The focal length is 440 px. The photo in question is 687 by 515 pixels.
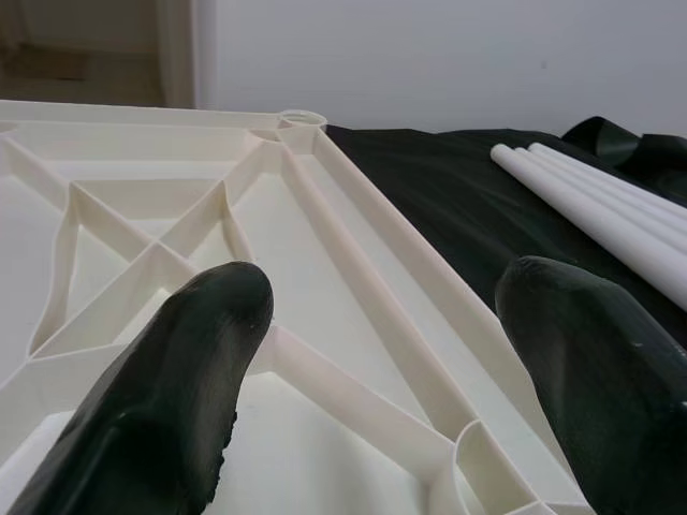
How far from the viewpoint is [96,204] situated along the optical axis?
11.05 inches

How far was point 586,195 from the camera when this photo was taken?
50.0cm

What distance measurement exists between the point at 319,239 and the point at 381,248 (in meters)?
0.049

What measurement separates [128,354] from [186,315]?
1.0cm

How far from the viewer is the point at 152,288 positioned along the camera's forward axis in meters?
0.237

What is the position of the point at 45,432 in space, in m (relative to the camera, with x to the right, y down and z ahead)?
(-0.113, 0.065, 0.158)

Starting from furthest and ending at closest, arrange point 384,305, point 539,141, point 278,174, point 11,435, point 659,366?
point 539,141 → point 278,174 → point 384,305 → point 11,435 → point 659,366

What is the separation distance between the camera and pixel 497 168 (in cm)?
57.3

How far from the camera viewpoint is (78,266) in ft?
0.792

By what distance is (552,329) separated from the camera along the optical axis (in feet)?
0.255

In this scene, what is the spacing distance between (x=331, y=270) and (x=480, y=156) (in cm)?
39.9

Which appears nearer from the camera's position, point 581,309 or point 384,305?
point 581,309

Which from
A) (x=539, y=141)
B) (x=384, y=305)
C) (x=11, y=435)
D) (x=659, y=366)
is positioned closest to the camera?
(x=659, y=366)

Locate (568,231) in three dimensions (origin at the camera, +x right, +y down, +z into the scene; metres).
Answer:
(0.219, -0.026, 0.438)

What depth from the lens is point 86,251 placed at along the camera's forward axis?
25.5cm

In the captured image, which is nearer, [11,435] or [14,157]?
[11,435]

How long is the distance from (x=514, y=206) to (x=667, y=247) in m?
0.142

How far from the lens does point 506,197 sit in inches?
19.18

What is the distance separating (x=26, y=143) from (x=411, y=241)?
317 mm

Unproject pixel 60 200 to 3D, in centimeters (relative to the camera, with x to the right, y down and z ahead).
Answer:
(-19.3, -3.8, 28.5)

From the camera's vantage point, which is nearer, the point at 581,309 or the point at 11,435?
the point at 581,309

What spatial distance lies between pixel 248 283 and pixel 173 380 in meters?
0.034

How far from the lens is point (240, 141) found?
42.1 centimetres
